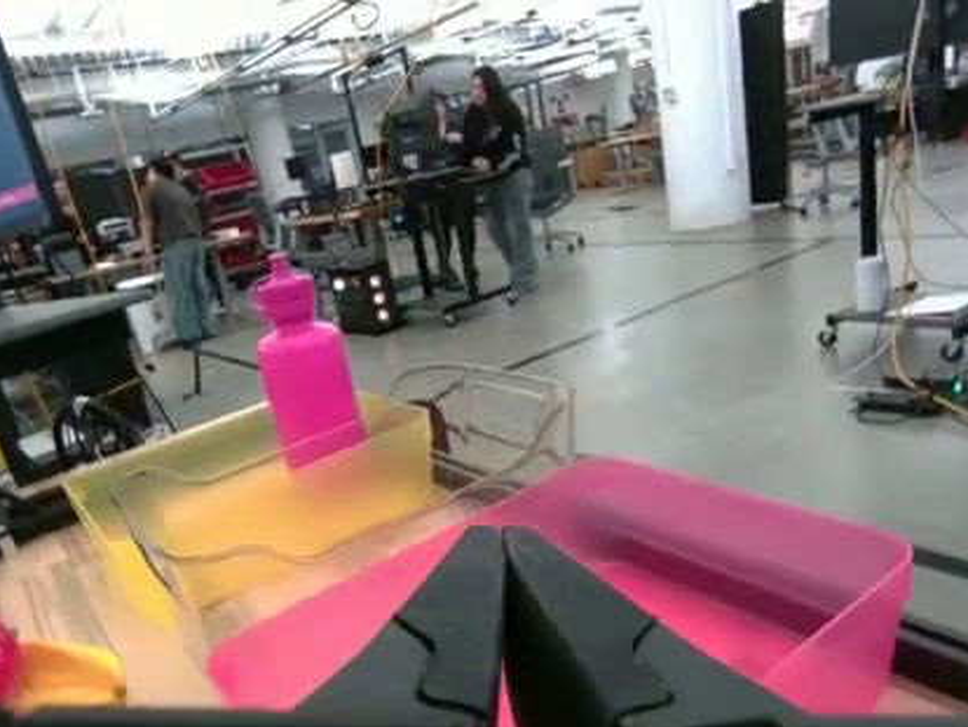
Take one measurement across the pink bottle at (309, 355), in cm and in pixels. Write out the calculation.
Physical size ≈ 6.9 cm
Edges: (262, 367), (344, 347)
Size in pixels = √((344 − 262)² + (367 − 347)²) = 84 px
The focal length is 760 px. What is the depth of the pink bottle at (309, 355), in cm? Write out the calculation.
Distance = focal length × physical size ÷ size in pixels = 760 × 6.9 ÷ 84 = 62.4 cm
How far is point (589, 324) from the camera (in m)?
4.443
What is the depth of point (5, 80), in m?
0.895
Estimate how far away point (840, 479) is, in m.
2.248
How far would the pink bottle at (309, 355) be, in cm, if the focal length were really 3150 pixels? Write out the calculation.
Distance = focal length × physical size ÷ size in pixels = 3150 × 6.9 ÷ 84 = 258.8 cm
